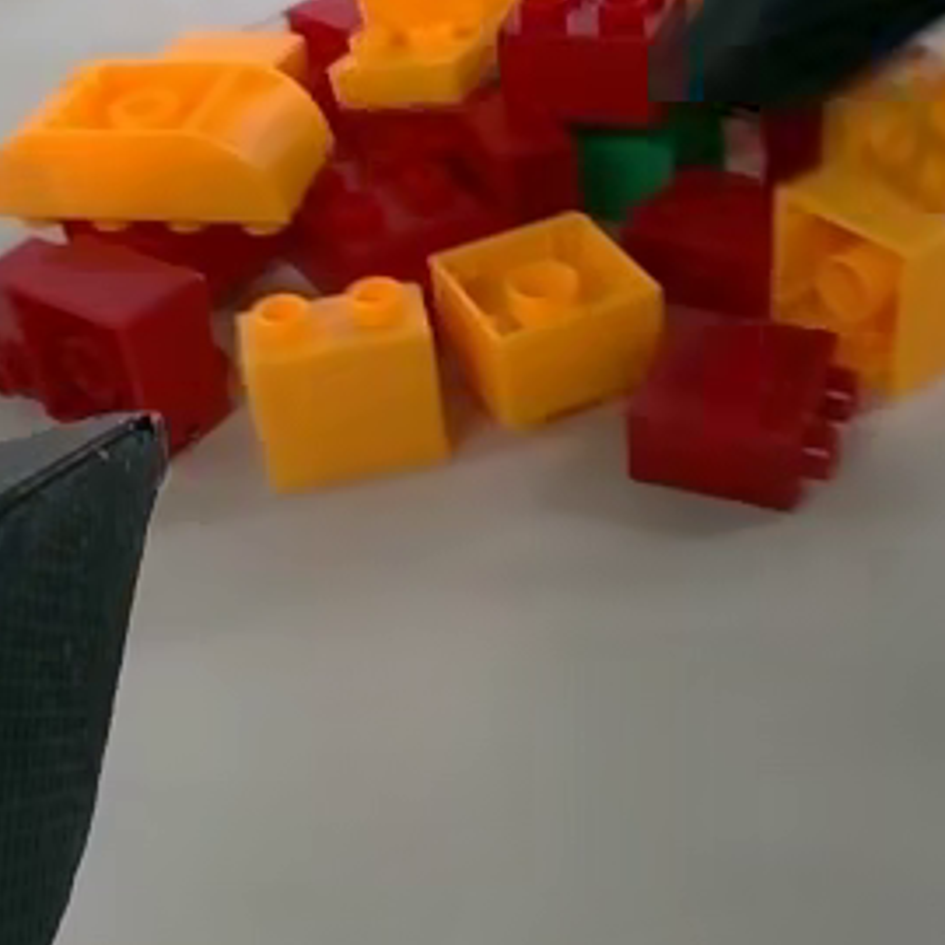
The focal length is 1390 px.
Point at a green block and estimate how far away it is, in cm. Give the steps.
Location: (624, 169)
Edges: (584, 177), (721, 149)
Size in the image = sqrt((721 - 584)^2 + (177 - 149)^2) = 140 px
Actual size: about 2.8 cm
Depth = focal length * actual size / size in the image = 1390 * 2.8 / 140 = 27.8 cm
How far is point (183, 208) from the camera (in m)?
0.264
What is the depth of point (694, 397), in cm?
22.9
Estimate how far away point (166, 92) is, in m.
0.274
